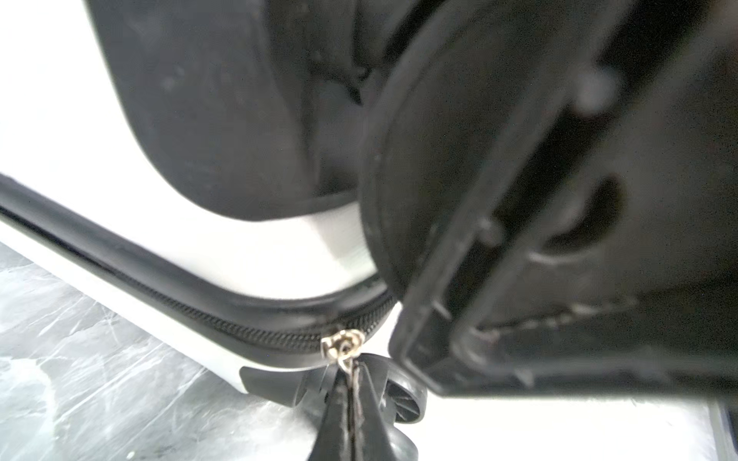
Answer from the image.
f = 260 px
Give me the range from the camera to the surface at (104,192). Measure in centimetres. Approximately 7.9 centimetres.
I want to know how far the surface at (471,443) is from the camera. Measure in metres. Maybe 0.188 metres.
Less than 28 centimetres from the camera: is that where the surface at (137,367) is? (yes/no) yes
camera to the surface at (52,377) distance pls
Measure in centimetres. Maybe 16.4 centimetres.
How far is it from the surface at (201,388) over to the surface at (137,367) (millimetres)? Roughly 46 millimetres.
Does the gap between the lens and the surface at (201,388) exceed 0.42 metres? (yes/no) no
